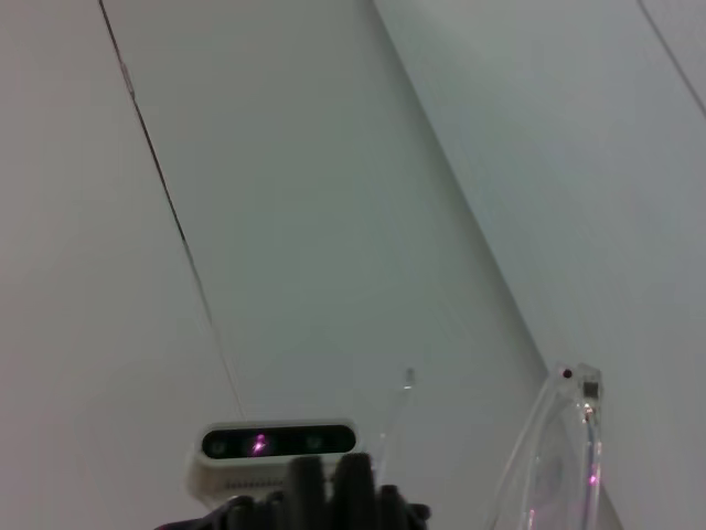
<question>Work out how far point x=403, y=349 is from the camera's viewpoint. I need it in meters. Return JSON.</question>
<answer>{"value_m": 0.797}</answer>
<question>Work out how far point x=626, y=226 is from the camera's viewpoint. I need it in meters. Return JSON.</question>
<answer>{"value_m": 0.577}</answer>
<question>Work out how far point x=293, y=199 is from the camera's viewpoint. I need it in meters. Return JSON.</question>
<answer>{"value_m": 0.846}</answer>
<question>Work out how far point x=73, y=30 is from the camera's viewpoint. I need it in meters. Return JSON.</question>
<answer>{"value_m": 0.890}</answer>
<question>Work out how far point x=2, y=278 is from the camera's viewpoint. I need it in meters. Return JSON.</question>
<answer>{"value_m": 0.780}</answer>
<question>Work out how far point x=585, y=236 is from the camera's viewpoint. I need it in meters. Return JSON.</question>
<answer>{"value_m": 0.638}</answer>
